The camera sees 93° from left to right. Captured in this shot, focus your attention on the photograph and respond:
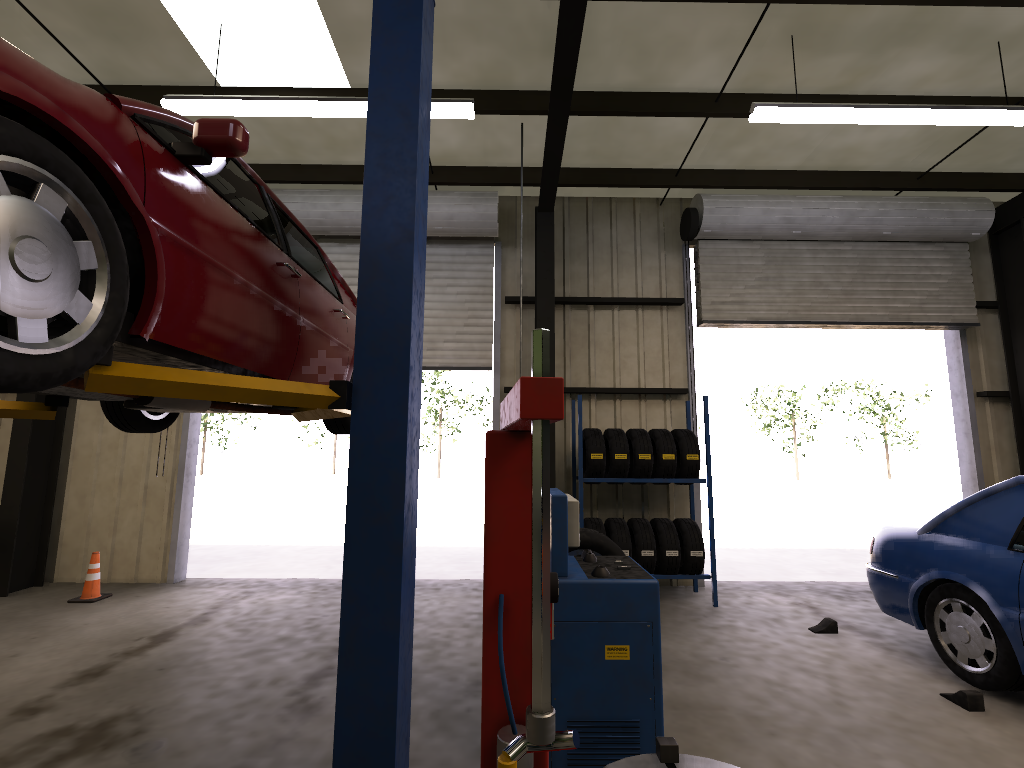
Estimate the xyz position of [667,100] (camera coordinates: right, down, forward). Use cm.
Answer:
(144.6, -263.6, 453.5)

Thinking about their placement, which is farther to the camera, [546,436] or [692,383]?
[692,383]

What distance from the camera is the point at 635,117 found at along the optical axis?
189.53 inches

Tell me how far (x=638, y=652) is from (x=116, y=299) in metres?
2.380

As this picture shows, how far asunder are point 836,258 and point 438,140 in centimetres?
481.4

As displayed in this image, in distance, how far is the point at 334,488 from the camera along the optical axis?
63.950 feet

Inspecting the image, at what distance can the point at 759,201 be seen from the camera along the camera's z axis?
5.588 m

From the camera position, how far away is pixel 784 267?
5794 mm

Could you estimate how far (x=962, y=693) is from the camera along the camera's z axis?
292.5 cm

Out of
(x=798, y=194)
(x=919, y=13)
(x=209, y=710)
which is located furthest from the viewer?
(x=798, y=194)

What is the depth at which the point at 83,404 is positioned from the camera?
580.7 centimetres

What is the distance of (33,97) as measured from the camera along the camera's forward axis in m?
1.121

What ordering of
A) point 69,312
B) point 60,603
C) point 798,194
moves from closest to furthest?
point 69,312
point 60,603
point 798,194

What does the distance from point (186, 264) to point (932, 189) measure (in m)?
7.423

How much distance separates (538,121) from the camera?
4.871m

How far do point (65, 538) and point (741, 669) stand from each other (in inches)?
278.63

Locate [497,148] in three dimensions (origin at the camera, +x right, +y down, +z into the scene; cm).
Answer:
(-15.8, -256.0, 530.1)

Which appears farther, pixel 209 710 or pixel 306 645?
pixel 306 645

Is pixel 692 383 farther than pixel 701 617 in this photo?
Yes

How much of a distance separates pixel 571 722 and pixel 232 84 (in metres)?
5.642

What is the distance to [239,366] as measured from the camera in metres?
2.067

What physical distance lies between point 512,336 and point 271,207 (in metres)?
3.595

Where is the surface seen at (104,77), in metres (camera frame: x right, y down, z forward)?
(-3.710, -2.790, 4.441)
